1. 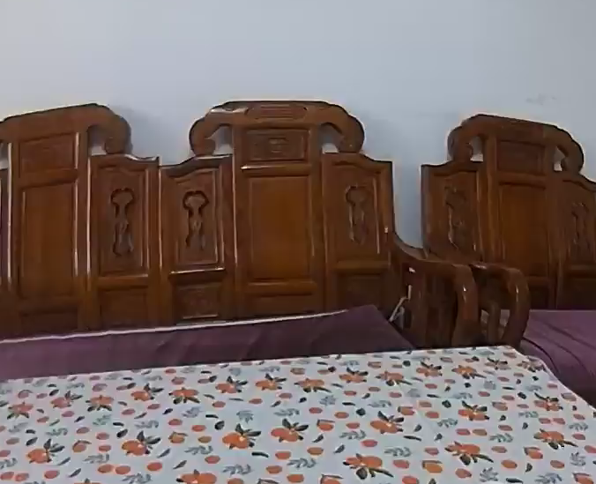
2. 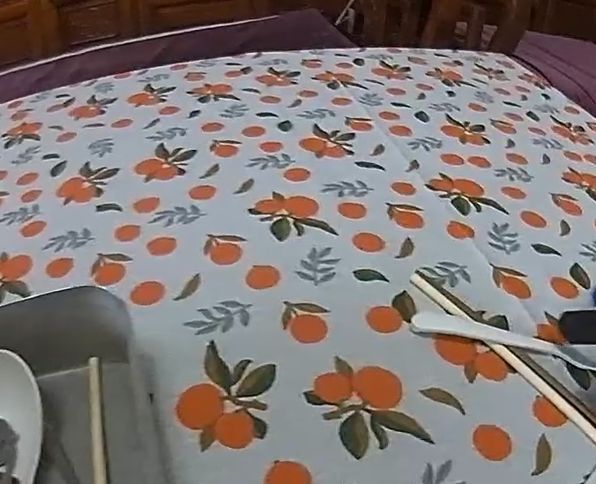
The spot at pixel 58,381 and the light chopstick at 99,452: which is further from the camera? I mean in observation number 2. The spot at pixel 58,381.
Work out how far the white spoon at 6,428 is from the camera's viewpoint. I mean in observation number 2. About 0.8 feet.
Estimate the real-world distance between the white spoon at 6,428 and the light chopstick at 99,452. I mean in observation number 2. About 0.2 feet.
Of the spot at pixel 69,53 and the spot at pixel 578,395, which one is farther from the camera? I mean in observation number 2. The spot at pixel 69,53.
